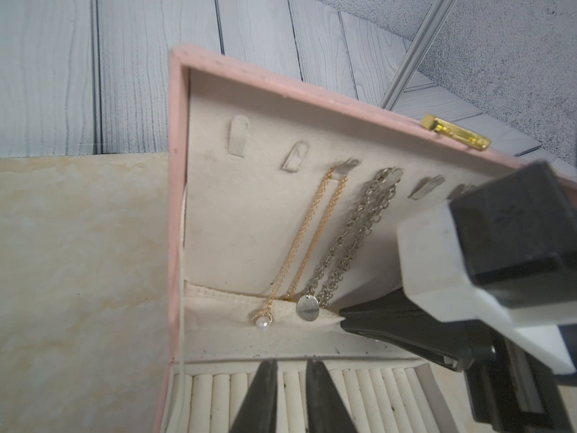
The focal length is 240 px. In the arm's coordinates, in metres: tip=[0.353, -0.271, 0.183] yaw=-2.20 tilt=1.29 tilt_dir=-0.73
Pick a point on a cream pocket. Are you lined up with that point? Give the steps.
Cream pocket: pixel (226, 303)
Spot straight below the gripper: below the image
Offset right in the image ≈ -0.022 m
Offset up in the image ≈ 0.051 m
Image right, in the arm's axes = (cos(yaw), sin(yaw)) = (cos(-2.20), sin(-2.20)) = (-0.589, -0.808)
Image up, in the arm's axes = (-sin(yaw), cos(yaw)) = (0.808, -0.589)
Move = offset right * image right + offset up * image up = -0.022 * (-0.589, -0.808) + 0.051 * (0.808, -0.589) = (0.054, -0.012) m
Goal = tip + move = (0.353, -0.271) + (0.054, -0.012) = (0.407, -0.283) m
Length of the move = sqrt(0.054^2 + (-0.012)^2) = 0.055 m
Lined up (within 0.02 m)? 0.055 >= 0.02, so no
